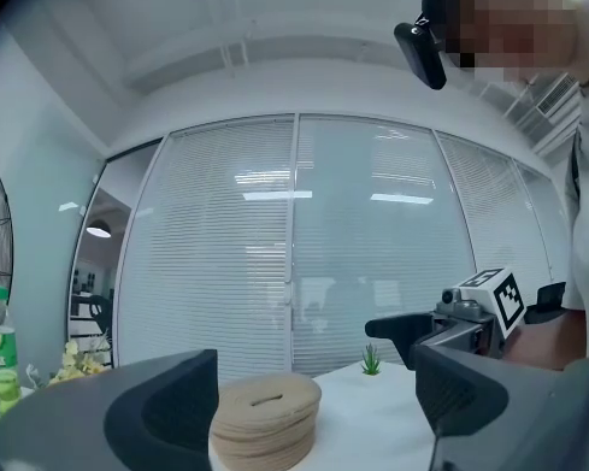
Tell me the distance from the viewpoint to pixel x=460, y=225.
It's roughly 33.0in from the lens.

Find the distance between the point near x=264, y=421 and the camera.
Roughly 6.4in from the viewpoint.

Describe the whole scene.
A wide-angle view shows a white table with a stack of tan, round flat pieces and a small green plant, framed by dark gripper jaws. A person at the right is beside another gripper device carrying black-and-white square markers. Behind the table are glass partitions with white blinds, and there are yellow flowers and a green-labelled bottle at the left.

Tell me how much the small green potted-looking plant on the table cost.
Can't tell from the photo.

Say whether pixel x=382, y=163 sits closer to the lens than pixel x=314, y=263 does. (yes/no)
No

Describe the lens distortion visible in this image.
Strong fisheye curvature.

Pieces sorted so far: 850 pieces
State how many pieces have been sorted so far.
850 pieces

